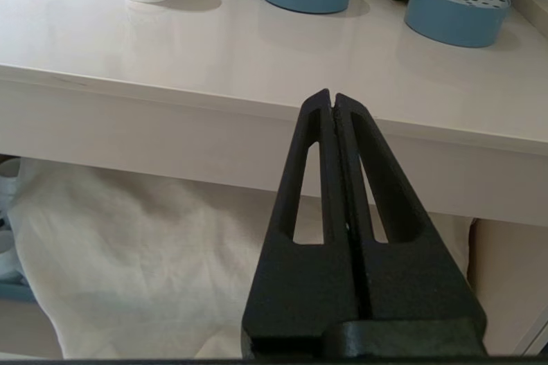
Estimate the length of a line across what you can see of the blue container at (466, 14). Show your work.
Actual size: about 11.3 cm
Edge pixels: (409, 0), (502, 23)
Size in pixels = sqrt((502 - 409)^2 + (23 - 0)^2) = 96 px
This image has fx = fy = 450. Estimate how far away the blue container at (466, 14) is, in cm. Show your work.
Distance = focal length * actual size / size in pixels = 450 * 11.3 / 96 = 53.0 cm
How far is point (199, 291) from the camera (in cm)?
67.6
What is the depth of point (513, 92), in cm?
45.1
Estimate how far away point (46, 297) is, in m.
0.655
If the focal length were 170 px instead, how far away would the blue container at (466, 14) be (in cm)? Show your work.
Distance = focal length * actual size / size in pixels = 170 * 11.3 / 96 = 20.0 cm
